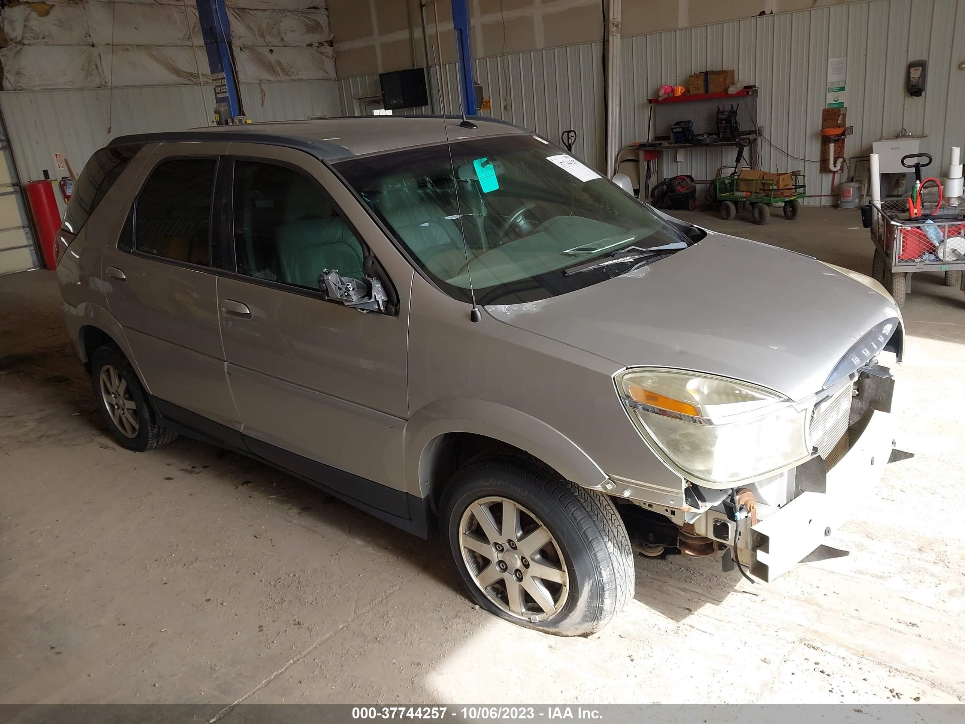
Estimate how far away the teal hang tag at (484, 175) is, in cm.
286.9
